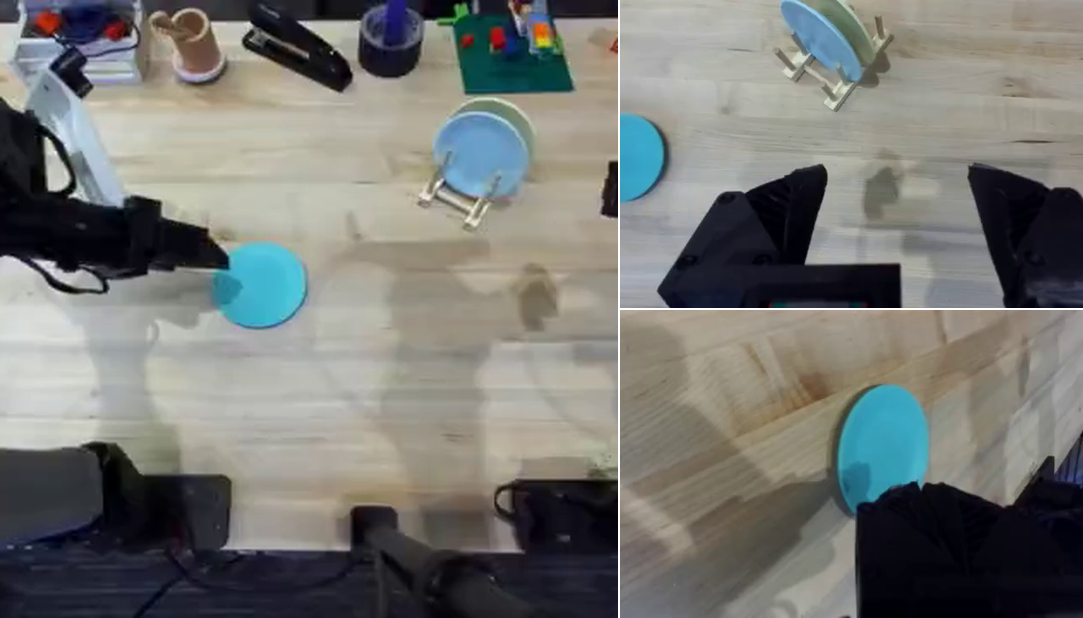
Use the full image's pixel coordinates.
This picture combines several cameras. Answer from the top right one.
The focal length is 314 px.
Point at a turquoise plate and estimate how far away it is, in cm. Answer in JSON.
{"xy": [635, 157], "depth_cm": 40.7}
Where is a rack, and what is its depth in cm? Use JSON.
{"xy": [842, 90], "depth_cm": 40.1}
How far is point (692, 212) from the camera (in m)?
0.405
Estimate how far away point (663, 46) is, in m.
0.427
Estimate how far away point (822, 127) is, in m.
0.413
